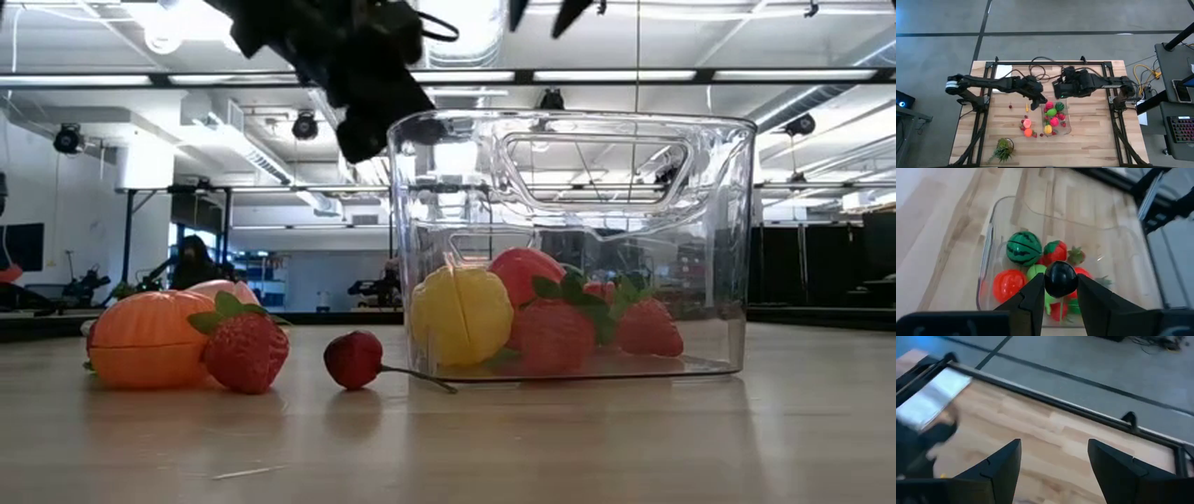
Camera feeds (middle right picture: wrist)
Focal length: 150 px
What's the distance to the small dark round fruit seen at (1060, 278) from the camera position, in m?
I'd say 0.094 m.
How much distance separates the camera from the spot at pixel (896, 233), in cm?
Maybe 23.3 cm.
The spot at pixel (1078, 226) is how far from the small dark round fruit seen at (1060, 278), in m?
Best guess: 0.312 m.
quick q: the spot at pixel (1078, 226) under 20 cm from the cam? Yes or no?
no
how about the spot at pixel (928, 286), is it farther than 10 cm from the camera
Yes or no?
yes
